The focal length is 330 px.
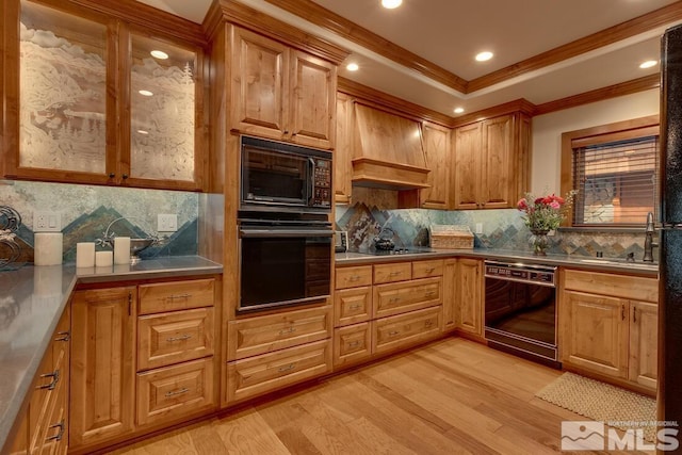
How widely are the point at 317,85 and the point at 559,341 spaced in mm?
2891

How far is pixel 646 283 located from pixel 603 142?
151 cm

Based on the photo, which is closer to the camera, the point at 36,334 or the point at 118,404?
the point at 36,334

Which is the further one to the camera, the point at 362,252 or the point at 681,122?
the point at 362,252

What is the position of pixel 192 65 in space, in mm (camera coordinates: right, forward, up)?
(-1059, 2316, 1154)

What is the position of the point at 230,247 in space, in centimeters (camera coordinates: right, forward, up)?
(-69, 202, -13)

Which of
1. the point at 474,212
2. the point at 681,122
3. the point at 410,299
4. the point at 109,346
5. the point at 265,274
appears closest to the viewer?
the point at 681,122

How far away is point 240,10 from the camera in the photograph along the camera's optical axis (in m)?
1.99

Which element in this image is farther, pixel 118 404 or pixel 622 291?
pixel 622 291

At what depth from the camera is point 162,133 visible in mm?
2229

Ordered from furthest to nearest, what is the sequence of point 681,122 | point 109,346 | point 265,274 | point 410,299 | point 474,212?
point 474,212 > point 410,299 > point 265,274 > point 109,346 > point 681,122

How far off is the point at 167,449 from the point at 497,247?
367 centimetres

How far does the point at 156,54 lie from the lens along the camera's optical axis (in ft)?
7.18

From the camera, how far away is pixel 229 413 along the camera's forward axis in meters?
2.08

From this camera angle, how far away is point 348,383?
2518 mm

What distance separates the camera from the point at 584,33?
2459 mm

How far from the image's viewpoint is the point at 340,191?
2.97 meters

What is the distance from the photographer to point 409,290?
3051mm

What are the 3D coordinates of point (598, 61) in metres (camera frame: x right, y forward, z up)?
(2.04, 2.57, 1.32)

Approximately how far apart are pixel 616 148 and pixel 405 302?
8.21 ft

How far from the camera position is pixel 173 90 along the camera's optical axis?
226 centimetres

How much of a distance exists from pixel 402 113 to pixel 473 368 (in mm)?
2584

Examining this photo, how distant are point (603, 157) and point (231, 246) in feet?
11.7
